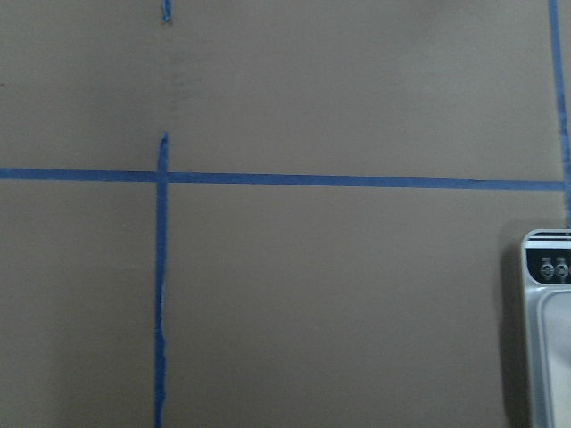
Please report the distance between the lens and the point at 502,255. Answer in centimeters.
40.3

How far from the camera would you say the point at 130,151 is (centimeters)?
38.1

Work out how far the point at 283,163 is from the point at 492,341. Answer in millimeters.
261

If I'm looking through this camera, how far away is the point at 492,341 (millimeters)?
394

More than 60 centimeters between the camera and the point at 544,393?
nope

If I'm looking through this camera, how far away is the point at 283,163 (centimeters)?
39.3

